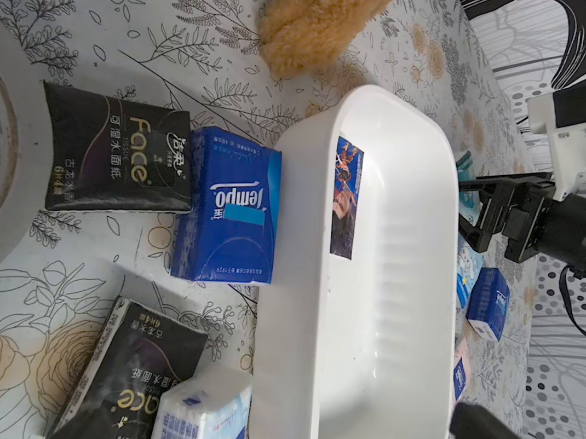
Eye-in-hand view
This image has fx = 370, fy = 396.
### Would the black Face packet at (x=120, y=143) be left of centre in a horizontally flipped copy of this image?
No.

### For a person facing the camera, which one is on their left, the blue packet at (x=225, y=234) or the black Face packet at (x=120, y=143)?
The blue packet.

